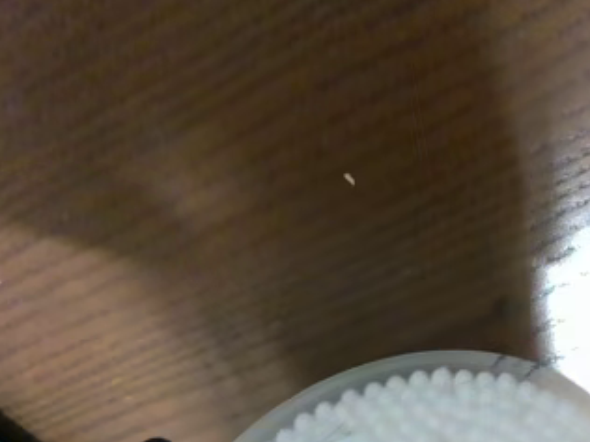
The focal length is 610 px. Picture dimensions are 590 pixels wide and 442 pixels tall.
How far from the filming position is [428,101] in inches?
4.28

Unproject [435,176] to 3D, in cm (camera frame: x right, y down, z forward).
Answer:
(2.7, -0.9, 11.3)

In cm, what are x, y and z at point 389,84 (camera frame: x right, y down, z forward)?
(1.7, -2.4, 10.9)

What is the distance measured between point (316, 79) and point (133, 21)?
32 mm

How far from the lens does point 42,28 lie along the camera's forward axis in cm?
11.7

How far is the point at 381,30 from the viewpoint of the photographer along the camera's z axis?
10.6 centimetres

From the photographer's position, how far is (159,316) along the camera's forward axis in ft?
0.444

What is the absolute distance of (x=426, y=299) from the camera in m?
0.123

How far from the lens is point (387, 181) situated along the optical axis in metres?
0.116

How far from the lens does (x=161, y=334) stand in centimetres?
13.7

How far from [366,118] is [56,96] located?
0.184ft

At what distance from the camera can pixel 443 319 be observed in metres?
0.124

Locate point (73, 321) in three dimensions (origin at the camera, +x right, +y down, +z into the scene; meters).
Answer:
(-0.046, 0.022, 0.139)

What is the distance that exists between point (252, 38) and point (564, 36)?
2.13 inches

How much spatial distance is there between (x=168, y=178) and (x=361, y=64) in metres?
0.043

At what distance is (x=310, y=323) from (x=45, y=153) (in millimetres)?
60

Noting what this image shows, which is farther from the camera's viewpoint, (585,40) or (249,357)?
(249,357)

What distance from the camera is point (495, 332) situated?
0.123m

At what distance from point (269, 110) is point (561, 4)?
0.054 metres

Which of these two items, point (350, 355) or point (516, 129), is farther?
point (350, 355)

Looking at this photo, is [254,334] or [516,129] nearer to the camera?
[516,129]
